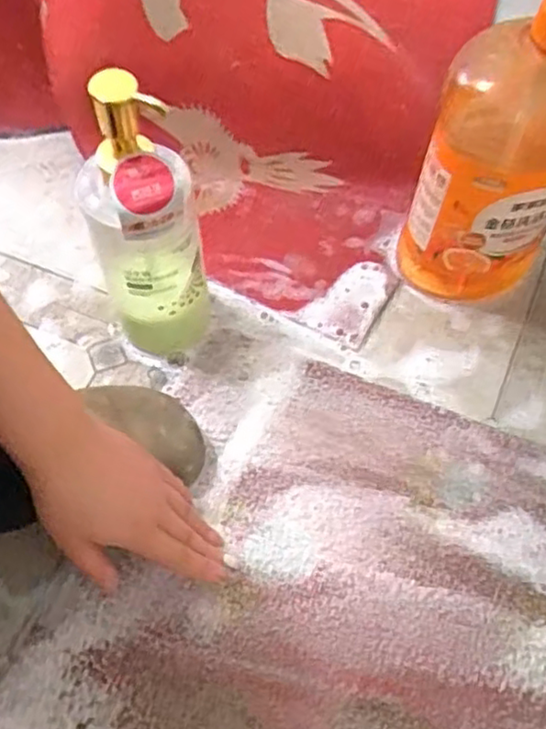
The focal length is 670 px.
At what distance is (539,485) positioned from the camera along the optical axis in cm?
48.8

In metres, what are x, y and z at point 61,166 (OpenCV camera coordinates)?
(-0.188, -0.174, 0.638)

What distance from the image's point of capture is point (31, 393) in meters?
0.368

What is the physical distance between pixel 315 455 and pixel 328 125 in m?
0.343

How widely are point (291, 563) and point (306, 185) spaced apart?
35.1 cm

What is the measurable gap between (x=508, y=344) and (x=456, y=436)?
0.337 ft

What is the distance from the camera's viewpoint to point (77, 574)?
452mm

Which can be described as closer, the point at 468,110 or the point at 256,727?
the point at 256,727

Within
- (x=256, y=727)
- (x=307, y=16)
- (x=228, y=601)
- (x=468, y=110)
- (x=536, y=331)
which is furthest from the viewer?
(x=307, y=16)

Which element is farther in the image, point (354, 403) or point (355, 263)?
point (355, 263)

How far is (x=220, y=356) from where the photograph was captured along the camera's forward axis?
545 millimetres

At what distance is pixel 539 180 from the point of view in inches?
18.73

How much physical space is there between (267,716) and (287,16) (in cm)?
57.0

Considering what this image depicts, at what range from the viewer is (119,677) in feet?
1.367

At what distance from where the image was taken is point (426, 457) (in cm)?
49.9

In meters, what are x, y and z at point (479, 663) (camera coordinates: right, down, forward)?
(0.138, 0.199, 0.422)

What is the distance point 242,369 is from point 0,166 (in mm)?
313

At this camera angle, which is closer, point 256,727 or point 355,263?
point 256,727

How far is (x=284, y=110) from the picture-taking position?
67.9 cm

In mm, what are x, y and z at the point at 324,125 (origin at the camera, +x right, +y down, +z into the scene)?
(50, -224, 678)

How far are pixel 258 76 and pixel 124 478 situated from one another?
43.4cm

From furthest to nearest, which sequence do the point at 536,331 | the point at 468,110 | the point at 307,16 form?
the point at 307,16
the point at 536,331
the point at 468,110

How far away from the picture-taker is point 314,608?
0.441m
